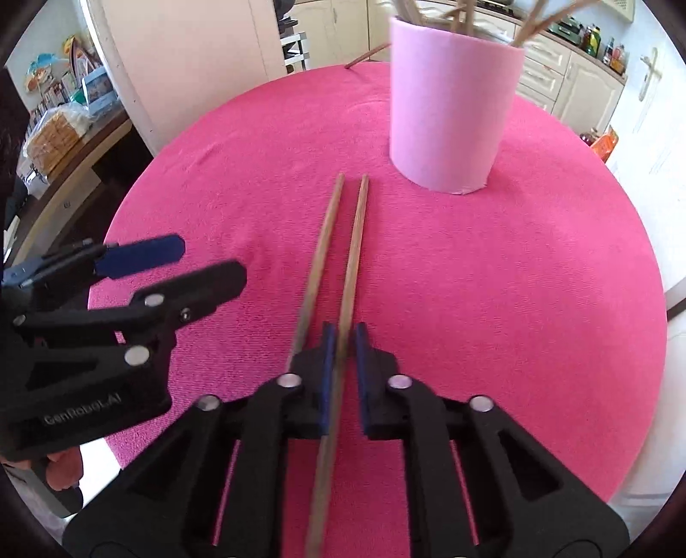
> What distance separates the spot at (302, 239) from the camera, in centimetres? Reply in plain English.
It's 15.8cm away.
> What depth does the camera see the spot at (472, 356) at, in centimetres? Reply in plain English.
Depth: 11.2cm.
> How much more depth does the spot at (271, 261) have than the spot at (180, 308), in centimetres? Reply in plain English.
That's about 7.0cm.
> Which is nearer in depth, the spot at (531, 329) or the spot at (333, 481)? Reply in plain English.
The spot at (333, 481) is nearer the lens.
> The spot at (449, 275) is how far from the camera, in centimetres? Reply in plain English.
Maybe 13.4cm.
